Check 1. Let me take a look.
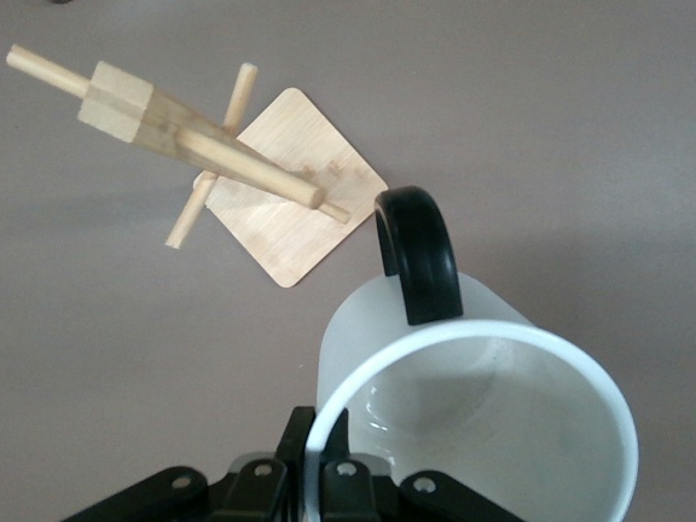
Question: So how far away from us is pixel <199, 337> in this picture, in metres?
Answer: Roughly 0.539m from the viewpoint.

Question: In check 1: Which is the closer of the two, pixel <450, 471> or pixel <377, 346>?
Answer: Pixel <377, 346>.

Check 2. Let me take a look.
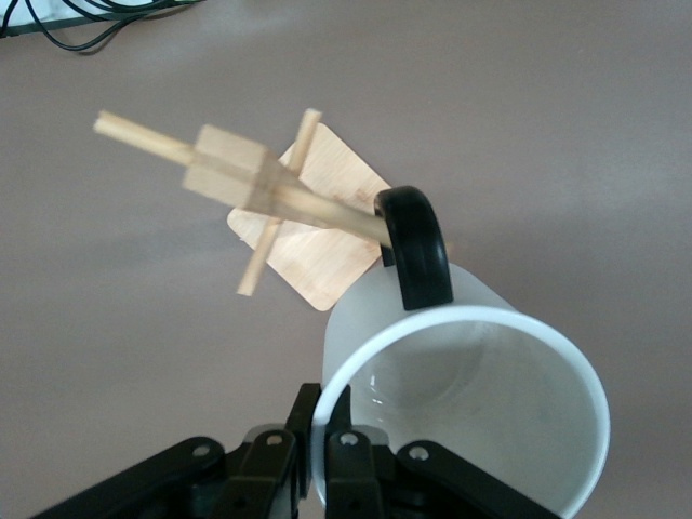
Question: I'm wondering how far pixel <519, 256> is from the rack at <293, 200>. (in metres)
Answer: Best guess: 0.378m.

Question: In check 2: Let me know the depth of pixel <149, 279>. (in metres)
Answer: Looks like 0.503m.

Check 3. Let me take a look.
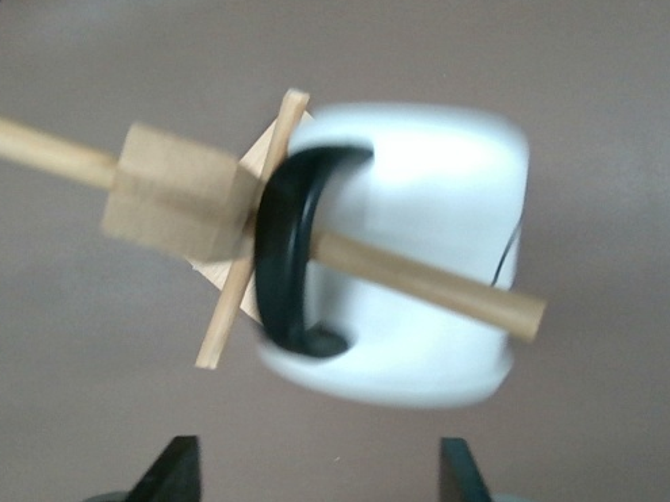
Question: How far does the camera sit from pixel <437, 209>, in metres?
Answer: Pixel <437, 209> sits about 0.154m away.

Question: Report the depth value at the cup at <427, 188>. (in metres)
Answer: Maybe 0.154m.

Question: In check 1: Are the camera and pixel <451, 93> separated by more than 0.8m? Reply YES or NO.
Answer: NO

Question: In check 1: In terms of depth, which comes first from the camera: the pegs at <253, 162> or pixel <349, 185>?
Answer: Should be the pegs at <253, 162>.

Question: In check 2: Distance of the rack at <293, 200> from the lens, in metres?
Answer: Roughly 0.180m from the viewpoint.

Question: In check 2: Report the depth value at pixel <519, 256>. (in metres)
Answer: Somewhere near 0.486m.

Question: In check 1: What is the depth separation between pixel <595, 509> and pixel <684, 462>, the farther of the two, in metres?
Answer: My estimate is 0.366m.

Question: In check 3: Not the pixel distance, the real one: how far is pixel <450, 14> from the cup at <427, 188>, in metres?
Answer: About 0.356m, straight-line.

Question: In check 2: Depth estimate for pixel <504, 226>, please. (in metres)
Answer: It's about 0.485m away.

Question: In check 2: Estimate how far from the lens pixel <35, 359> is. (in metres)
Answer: Roughly 0.514m from the viewpoint.

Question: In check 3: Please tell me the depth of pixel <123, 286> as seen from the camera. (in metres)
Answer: Roughly 0.459m.

